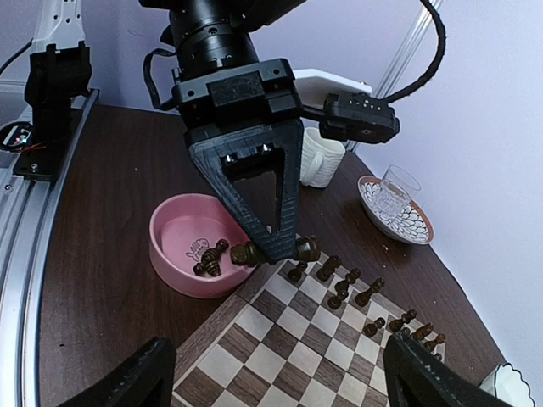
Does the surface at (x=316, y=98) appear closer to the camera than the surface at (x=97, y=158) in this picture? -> yes
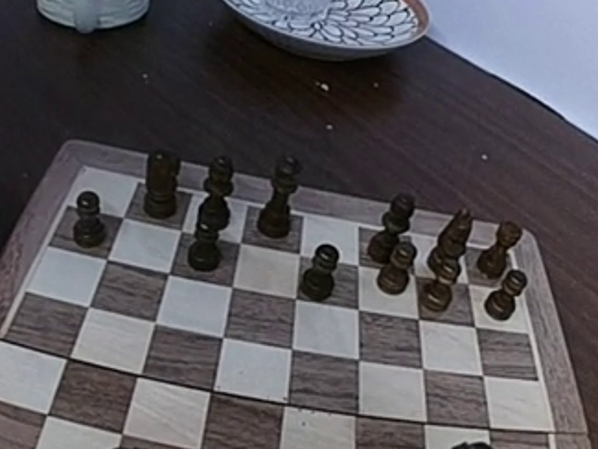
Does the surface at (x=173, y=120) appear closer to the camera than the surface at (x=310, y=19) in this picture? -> yes
